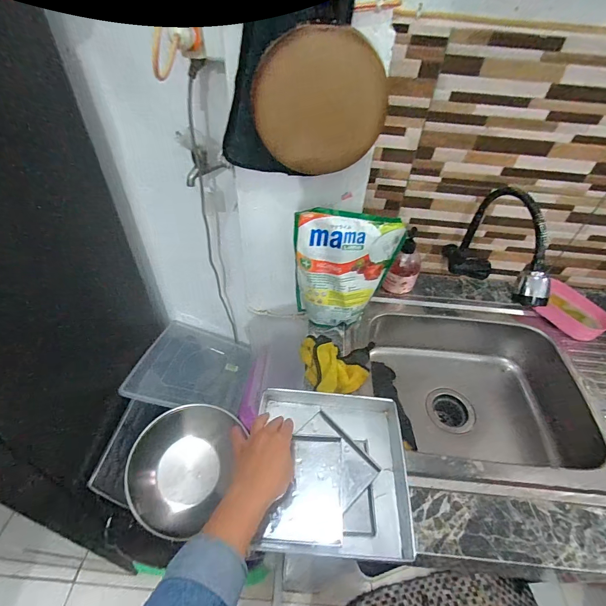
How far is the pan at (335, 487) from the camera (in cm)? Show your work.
Endpoints: (335, 394), (335, 557)
True size: about 25.5 cm
Apparent size = 557 - 394 = 163 px
Focal length: about 340 px
Distance from the camera = focal length * true size / apparent size = 340 * 25.5 / 163 = 53.2 cm
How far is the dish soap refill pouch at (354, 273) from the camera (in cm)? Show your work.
Endpoints: (332, 209), (332, 328)
True size: about 23.2 cm
Apparent size = 328 - 209 = 119 px
Distance from the camera = focal length * true size / apparent size = 340 * 23.2 / 119 = 66.3 cm
